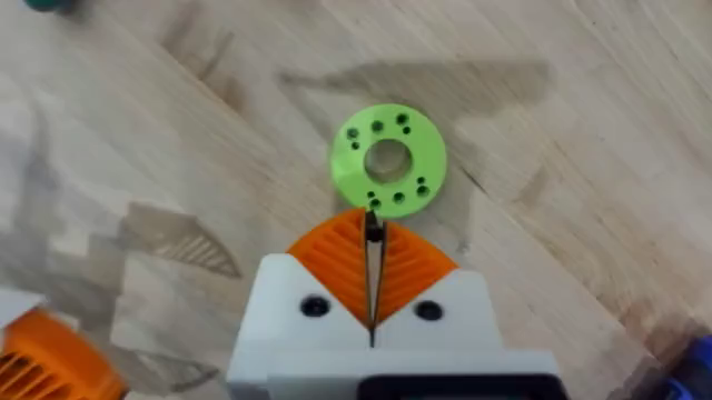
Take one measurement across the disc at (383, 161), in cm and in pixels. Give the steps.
Physical size ≈ 8.8 cm
Opposite edges: (330, 161), (446, 161)
Apparent size = 446 - 330 = 116 px
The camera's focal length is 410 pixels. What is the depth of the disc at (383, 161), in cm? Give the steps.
Distance from the camera = focal length · physical size / apparent size = 410 · 8.8 / 116 = 31.1 cm
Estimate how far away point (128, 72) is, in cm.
31.3
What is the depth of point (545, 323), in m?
0.360
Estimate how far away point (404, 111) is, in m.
0.299
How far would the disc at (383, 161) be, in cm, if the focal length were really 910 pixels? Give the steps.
Distance from the camera = focal length · physical size / apparent size = 910 · 8.8 / 116 = 69.0 cm
